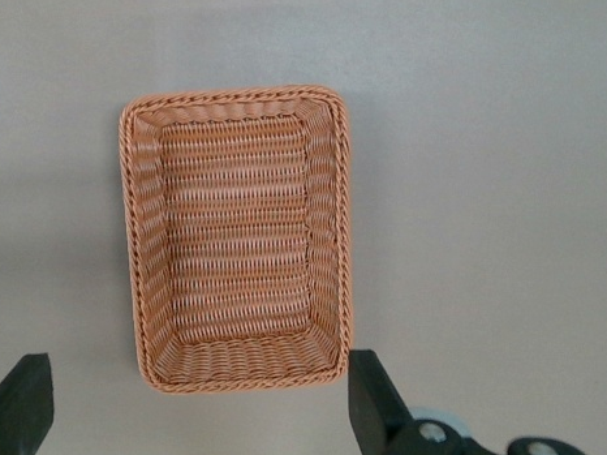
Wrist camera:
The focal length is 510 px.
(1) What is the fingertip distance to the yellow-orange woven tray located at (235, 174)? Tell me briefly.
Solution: Roughly 441 mm.
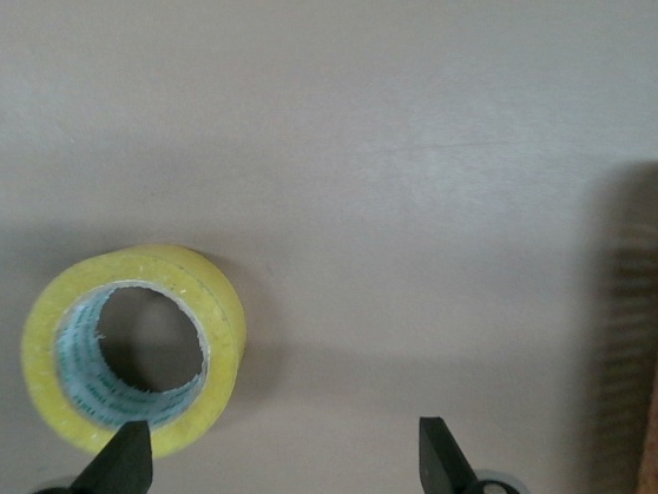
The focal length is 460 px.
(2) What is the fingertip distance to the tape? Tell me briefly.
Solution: Roughly 138 mm.
